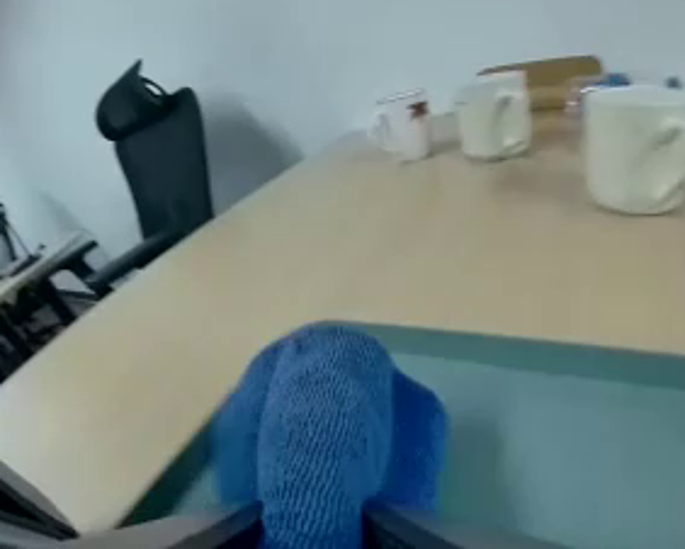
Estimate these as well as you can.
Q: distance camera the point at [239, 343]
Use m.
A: 0.265 m, roughly.
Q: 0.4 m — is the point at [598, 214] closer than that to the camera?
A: yes
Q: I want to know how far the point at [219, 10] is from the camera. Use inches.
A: 35.5 in, roughly.
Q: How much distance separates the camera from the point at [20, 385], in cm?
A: About 32.0 cm.
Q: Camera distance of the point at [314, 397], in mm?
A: I'd say 114 mm.
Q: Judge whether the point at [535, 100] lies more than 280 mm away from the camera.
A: yes
